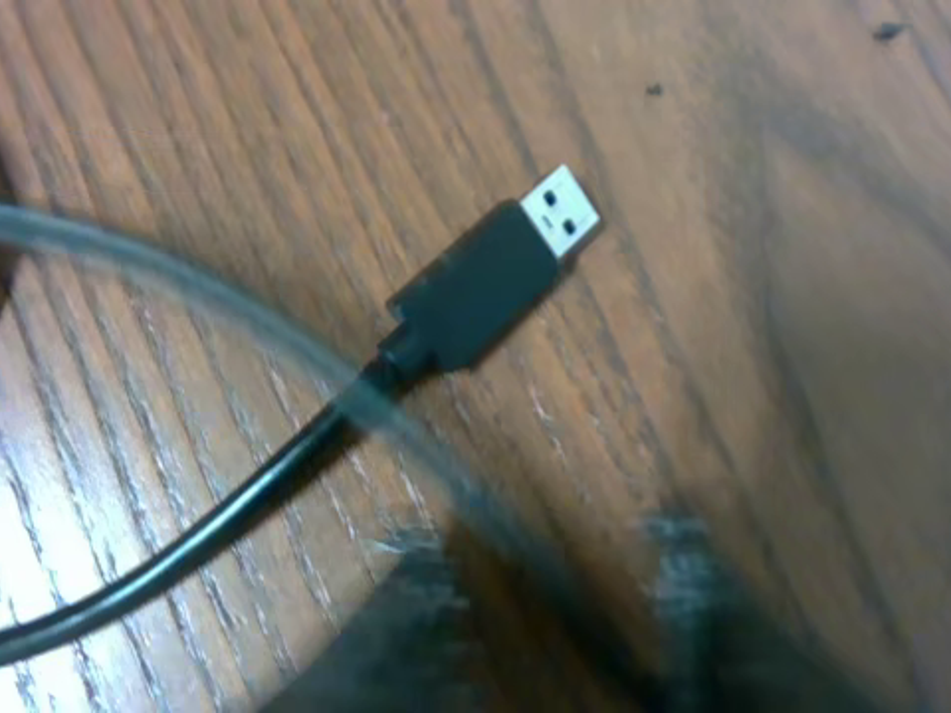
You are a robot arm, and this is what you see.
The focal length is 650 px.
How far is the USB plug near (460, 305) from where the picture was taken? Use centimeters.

10.7

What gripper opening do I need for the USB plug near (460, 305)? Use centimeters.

1.7

